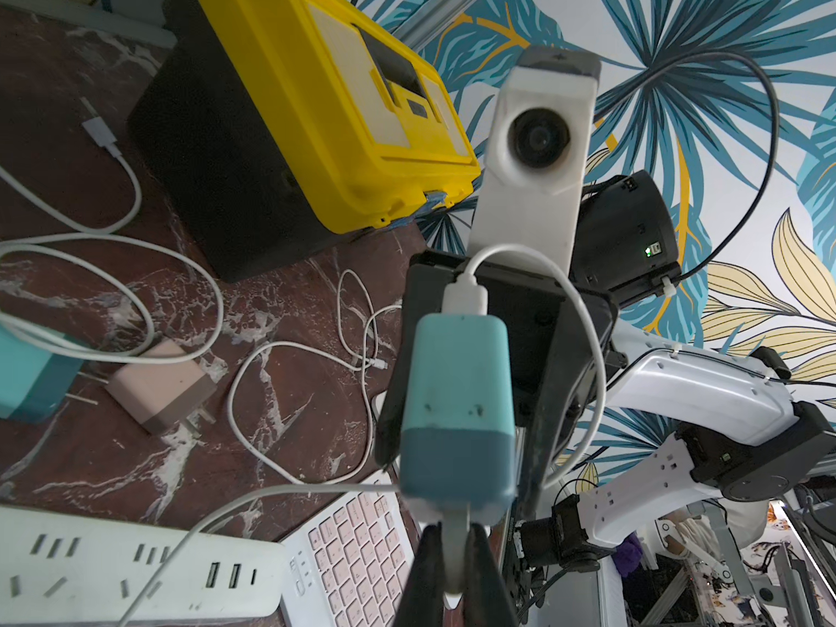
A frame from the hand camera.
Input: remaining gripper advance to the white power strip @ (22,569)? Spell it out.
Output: four centimetres
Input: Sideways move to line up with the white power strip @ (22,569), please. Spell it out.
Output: nineteen centimetres to the left
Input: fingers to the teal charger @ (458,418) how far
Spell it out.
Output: three centimetres
